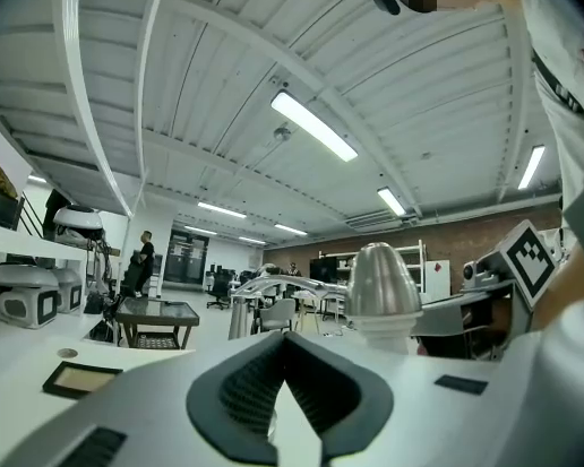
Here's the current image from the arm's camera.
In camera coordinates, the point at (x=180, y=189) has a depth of 3.61m.
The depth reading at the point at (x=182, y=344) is 1.04m.
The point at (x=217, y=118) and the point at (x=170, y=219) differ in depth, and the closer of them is the point at (x=217, y=118).
